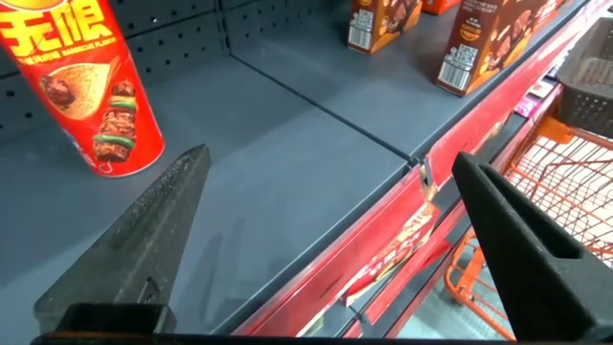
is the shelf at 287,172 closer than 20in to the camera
yes

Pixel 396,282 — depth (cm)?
62.2cm

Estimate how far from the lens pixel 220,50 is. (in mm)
401mm

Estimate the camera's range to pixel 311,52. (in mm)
397mm

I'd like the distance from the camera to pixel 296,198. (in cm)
24.4cm

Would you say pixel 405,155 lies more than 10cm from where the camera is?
yes

